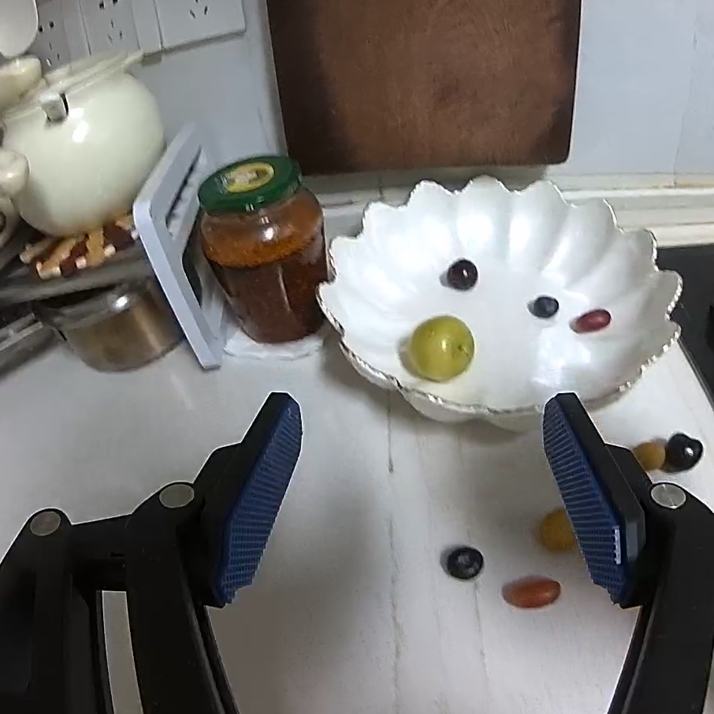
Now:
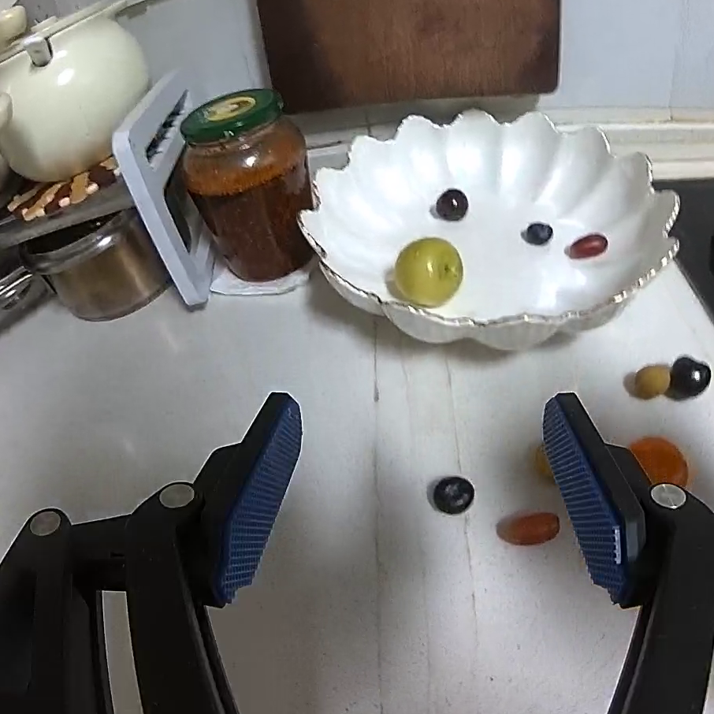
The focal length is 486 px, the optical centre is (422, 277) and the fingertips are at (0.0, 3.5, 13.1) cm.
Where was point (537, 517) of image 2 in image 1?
[541, 583]
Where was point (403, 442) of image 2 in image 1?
[416, 513]
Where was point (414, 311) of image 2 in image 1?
[429, 395]
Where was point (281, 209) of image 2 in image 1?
[299, 280]
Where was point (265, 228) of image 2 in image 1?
[282, 298]
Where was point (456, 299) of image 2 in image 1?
[467, 375]
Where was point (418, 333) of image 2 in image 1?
[431, 413]
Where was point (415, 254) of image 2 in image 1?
[430, 333]
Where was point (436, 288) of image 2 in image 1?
[448, 365]
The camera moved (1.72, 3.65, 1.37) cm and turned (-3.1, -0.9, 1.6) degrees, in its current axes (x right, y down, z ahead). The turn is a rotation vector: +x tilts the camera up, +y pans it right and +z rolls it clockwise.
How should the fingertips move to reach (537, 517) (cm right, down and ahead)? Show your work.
In image 1: (541, 583)
Lens distortion: too large to triangulate
Depth ≈ 22.6 cm
Right of the camera ≈ 6.0 cm
Down from the camera ≈ 12.5 cm
From the fingertips = (right, down, depth) − fingertips = (6.0, 12.5, 22.6) − (0.0, 3.5, 13.1) = (6.0, 9.0, 9.5) cm
Between the fingers? no
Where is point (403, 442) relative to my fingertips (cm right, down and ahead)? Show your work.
In image 1: (416, 513)
Lens distortion: too large to triangulate
Depth ≈ 28.2 cm
Right of the camera ≈ -1.1 cm
Down from the camera ≈ 10.0 cm
From the fingertips = (right, down, depth) − fingertips = (-1.1, 10.0, 28.2) − (0.0, 3.5, 13.1) = (-1.1, 6.5, 15.1) cm
Between the fingers? no
